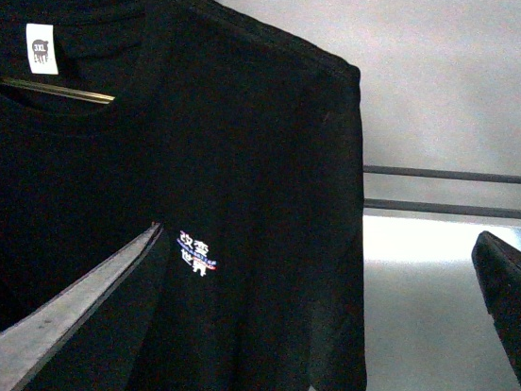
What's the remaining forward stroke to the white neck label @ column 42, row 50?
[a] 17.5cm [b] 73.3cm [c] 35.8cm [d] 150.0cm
a

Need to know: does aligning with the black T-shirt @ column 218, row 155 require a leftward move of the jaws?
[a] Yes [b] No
a

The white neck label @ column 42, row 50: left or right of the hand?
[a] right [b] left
b

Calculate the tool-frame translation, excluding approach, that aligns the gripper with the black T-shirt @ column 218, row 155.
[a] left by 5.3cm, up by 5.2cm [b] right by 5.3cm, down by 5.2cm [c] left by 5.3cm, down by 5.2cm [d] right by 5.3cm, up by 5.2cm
c

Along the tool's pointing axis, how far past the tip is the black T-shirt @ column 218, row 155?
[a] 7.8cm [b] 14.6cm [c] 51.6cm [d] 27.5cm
b

